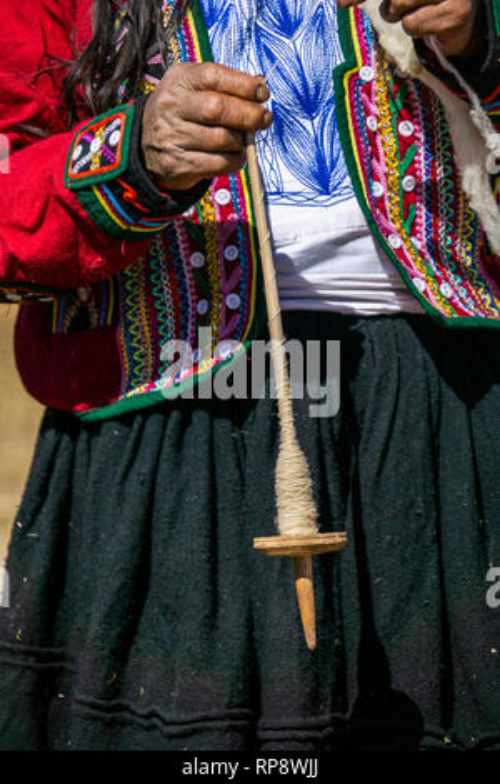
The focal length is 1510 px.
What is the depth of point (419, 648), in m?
1.268
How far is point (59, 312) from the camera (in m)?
1.380
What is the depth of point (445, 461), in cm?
132.0
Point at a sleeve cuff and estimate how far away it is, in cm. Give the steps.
Pixel: (122, 177)
Edges: (89, 124), (155, 232)
Size in pixels = sqrt((155 - 89)**2 + (232 - 124)**2) = 127 px
True size ~ 10.5 cm
Depth = focal length * true size / size in pixels = 1510 * 10.5 / 127 = 124.8 cm
